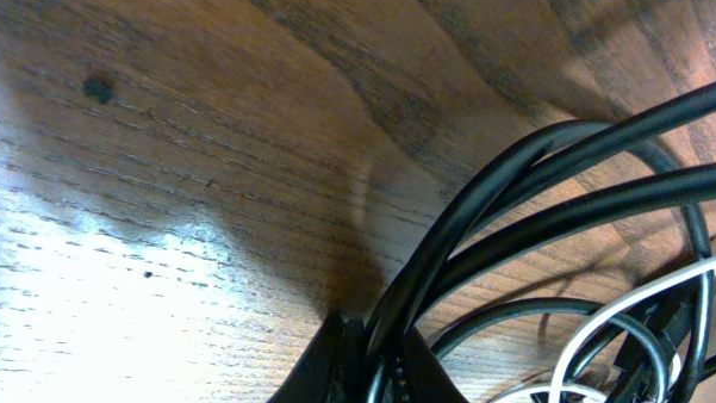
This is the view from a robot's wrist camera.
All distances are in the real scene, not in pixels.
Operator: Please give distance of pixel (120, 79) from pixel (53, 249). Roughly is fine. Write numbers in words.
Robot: three centimetres
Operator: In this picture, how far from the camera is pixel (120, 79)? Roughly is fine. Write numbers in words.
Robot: five centimetres
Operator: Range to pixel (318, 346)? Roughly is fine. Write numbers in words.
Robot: seven centimetres
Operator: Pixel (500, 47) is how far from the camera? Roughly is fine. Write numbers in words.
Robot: six centimetres
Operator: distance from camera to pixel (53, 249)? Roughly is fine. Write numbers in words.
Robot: six centimetres
